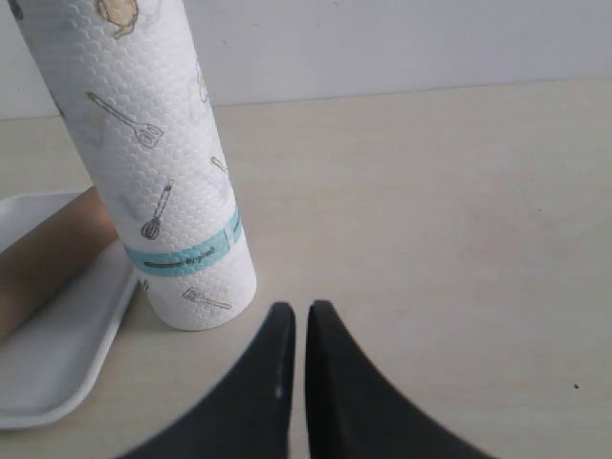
roll (x, y): (163,163)
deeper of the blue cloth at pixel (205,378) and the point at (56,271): blue cloth not found
the point at (391,416) z-depth (millimetres): 70
